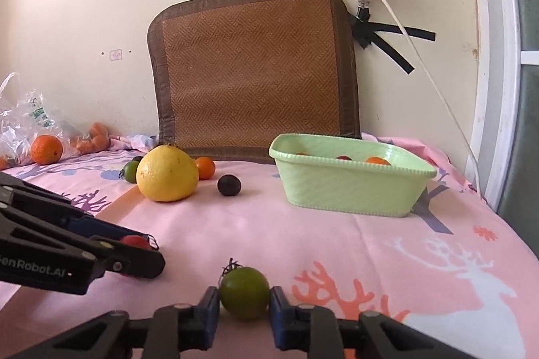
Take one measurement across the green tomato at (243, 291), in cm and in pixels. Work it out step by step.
True span ≈ 2.6 cm
Endpoints: (233, 316), (254, 268)
Span in pixels = √((254 − 233)² + (316 − 268)²) = 52 px
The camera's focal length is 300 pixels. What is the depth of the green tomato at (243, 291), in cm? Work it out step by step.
Depth = focal length × true span ÷ span in pixels = 300 × 2.6 ÷ 52 = 15.0 cm
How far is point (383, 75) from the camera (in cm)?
44.8
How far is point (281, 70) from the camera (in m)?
0.470
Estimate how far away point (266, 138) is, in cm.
52.5
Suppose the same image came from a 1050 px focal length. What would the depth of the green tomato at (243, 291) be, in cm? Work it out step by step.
Depth = focal length × true span ÷ span in pixels = 1050 × 2.6 ÷ 52 = 52.5 cm
